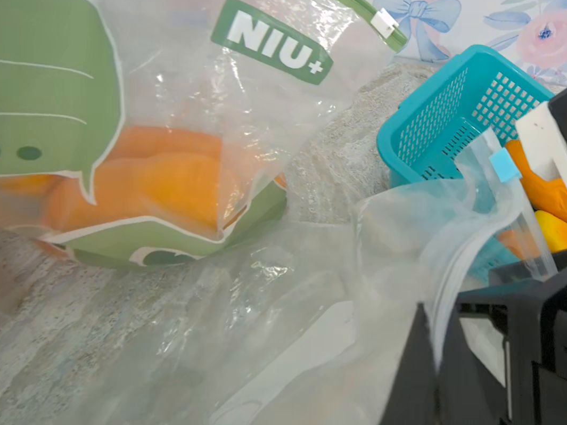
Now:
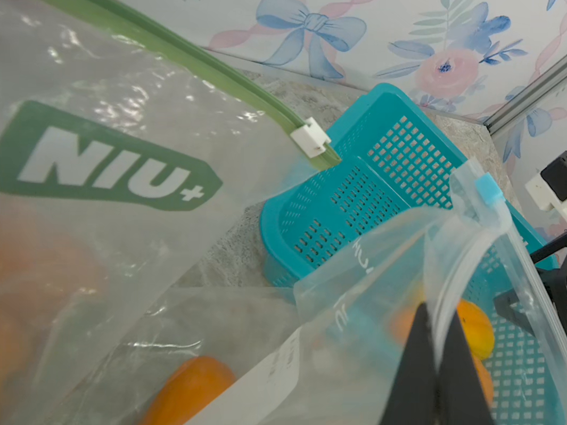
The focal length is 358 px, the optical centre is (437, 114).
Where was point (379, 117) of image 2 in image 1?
[476, 77]
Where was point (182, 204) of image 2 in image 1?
[311, 76]
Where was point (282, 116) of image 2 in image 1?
[363, 9]
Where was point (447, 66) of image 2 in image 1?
[547, 31]
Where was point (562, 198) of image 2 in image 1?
moved
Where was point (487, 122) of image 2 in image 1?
out of view
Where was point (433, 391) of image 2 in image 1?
on the gripper
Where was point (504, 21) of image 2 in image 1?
out of view
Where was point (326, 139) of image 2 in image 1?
[394, 22]
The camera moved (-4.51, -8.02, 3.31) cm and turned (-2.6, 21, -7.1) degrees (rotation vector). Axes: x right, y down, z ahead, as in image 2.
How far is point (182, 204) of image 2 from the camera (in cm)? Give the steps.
In image 1: (311, 76)
Lens distortion: small, but non-square pixels can throw off triangulation
Estimated depth ≈ 14.7 cm
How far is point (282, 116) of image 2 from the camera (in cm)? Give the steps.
In image 1: (363, 9)
Lens distortion: small, but non-square pixels can throw off triangulation
Estimated depth ≈ 15.1 cm
